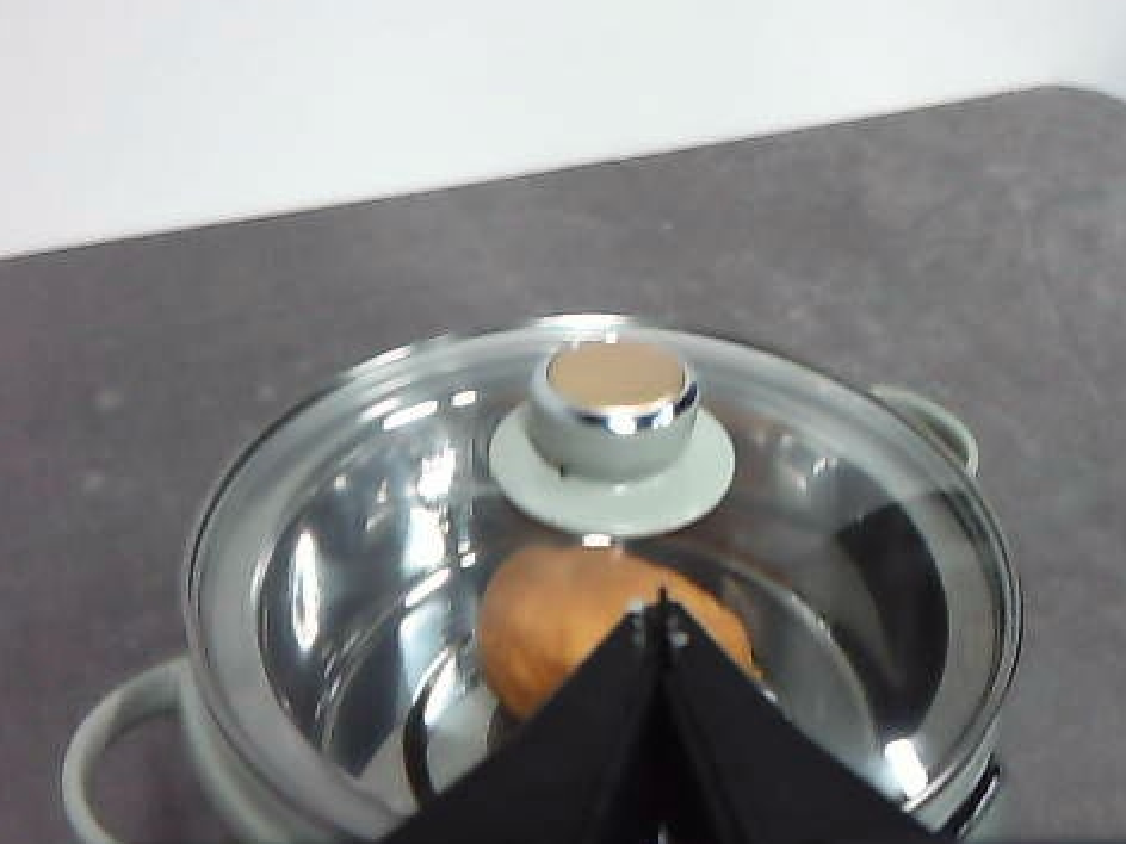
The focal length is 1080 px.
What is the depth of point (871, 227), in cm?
82.2
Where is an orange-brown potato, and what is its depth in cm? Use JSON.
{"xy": [552, 604], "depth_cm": 35.0}
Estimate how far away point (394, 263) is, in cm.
73.3
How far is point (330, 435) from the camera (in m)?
0.365
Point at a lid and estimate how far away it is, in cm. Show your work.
Pixel: (704, 461)
Opposite edges: (190, 590), (1002, 547)
Apparent size = √((1002 − 190)² + (590 − 547)²) = 813 px
Actual size ≈ 24.4 cm
Distance = focal length × actual size / apparent size = 1080 × 24.4 / 813 = 32.4 cm
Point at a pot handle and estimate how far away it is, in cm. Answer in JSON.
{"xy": [149, 694], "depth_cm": 29.1}
